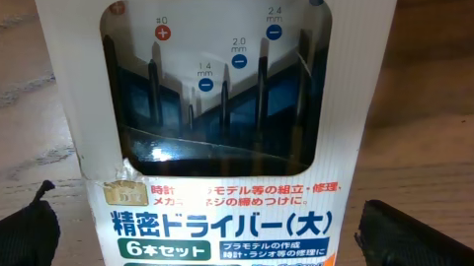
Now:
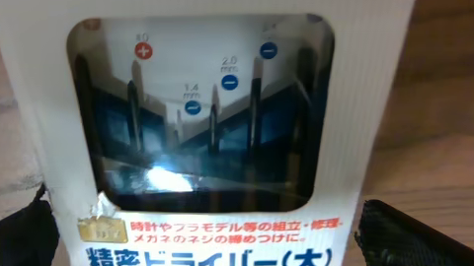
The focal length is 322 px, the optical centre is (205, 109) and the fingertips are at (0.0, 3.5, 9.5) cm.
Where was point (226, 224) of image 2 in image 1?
[236, 187]
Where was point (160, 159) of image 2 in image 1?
[177, 130]
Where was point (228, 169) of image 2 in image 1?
[238, 139]
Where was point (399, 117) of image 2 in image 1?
[393, 97]
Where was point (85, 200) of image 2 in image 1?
[111, 165]
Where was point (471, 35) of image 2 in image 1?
[457, 20]
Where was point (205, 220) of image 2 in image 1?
[217, 183]
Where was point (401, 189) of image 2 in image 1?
[395, 166]
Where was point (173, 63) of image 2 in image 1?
[189, 44]
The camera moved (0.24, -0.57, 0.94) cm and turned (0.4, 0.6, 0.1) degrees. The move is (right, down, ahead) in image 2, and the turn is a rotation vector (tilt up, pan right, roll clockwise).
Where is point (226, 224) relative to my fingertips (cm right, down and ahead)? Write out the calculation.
Same point in image 1: (236, 187)
Lens distortion: small
With the camera's turn undone = (236, 187) rotated by (-0.4, -0.6, -0.1) degrees = (233, 189)
Shift in y = 189 - 224 = -35 px
Pixels from centre = 189 - 109 = 80 px
Depth = (focal length × move down - pixels from centre × move ahead) / shift = (322 × (-0.57) - 80 × 0.94) / (-35) = (-183.54 - 75.2) / (-35) = -258.74 / (-35) = 7.4 cm
Right of the camera = (x - centre x) × depth / focal length = (226 - 205) × 7.4 / 322 = 0.5 cm
Down from the camera = (y - centre y) × depth / focal length = (224 - 109) × 7.4 / 322 = 2.6 cm
From the fingertips = (right, down, depth) - fingertips = (0.5, 2.6, 7.4) - (0.0, 3.5, 9.5) = (0.5, -0.9, -2.1) cm
Is that point where the fingertips would close? maybe
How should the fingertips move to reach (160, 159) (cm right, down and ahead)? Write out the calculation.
Same point in image 1: (177, 130)
Lens distortion: small
With the camera's turn undone = (177, 130) rotated by (-0.4, -0.6, -0.1) degrees = (174, 132)
Shift in y = 132 - 159 = -27 px
Pixels from centre = 132 - 109 = 23 px
Depth = (focal length × move down - pixels from centre × move ahead) / shift = (322 × (-0.57) - 23 × 0.94) / (-27) = (-183.54 - 21.62) / (-27) = -205.16 / (-27) = 7.6 cm
Right of the camera = (x - centre x) × depth / focal length = (160 - 205) × 7.6 / 322 = -1.1 cm
Down from the camera = (y - centre y) × depth / focal length = (159 - 109) × 7.6 / 322 = 1.2 cm
From the fingertips = (right, down, depth) - fingertips = (-1.1, 1.2, 7.6) - (0.0, 3.5, 9.5) = (-1.1, -2.3, -1.9) cm
Is that point where the fingertips would close? no
